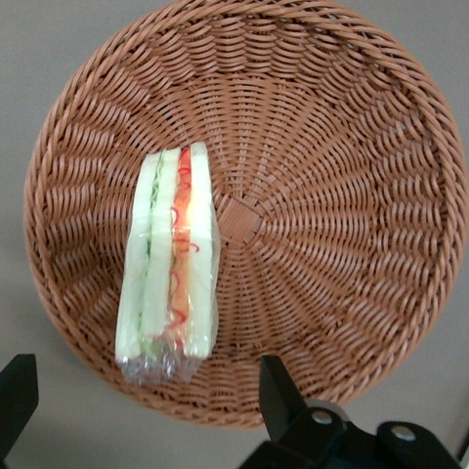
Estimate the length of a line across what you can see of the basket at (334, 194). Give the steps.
True size ≈ 29.0 cm
Edge pixels: (24, 213), (467, 213)
Size in the image = 467 − 24 = 443 px
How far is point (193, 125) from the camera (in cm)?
27.7
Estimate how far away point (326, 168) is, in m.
0.277
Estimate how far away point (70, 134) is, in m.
0.250
